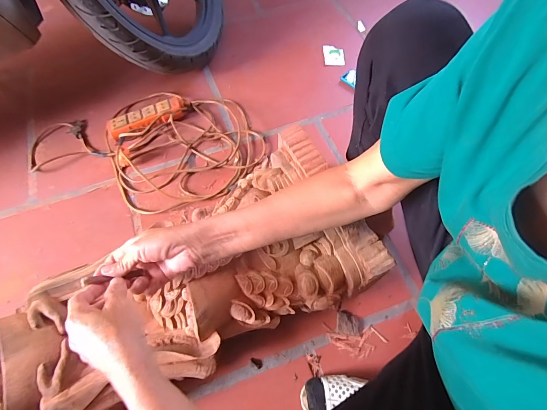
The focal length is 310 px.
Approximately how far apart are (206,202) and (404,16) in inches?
21.30

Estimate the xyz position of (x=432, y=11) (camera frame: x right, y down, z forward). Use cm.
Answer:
(15.9, -19.4, 31.3)

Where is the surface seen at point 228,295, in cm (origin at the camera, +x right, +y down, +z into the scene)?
(-6.8, 13.6, 46.9)

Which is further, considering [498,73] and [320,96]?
[320,96]

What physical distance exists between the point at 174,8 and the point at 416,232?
3.057ft

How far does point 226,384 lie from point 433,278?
428 mm

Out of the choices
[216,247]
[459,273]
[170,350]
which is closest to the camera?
[459,273]

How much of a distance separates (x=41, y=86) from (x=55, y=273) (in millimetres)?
589

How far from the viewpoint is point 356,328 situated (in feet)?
1.97

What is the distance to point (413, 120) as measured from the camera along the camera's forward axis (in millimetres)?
298

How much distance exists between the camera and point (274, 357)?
23.17 inches

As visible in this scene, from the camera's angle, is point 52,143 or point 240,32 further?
point 240,32

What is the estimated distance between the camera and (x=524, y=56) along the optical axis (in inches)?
7.90

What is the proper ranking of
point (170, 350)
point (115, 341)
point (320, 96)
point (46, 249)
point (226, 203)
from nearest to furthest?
point (115, 341) < point (170, 350) < point (226, 203) < point (46, 249) < point (320, 96)

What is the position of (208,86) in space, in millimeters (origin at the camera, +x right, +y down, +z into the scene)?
(-188, -343, 908)

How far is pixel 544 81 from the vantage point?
196 mm

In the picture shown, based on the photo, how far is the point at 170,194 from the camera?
29.74 inches

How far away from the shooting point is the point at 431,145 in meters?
0.28

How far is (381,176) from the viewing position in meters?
0.35

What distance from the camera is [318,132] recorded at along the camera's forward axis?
2.744ft

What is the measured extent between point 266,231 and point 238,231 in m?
0.04

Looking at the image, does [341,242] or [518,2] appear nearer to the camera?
[518,2]

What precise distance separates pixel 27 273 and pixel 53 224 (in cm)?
11.4
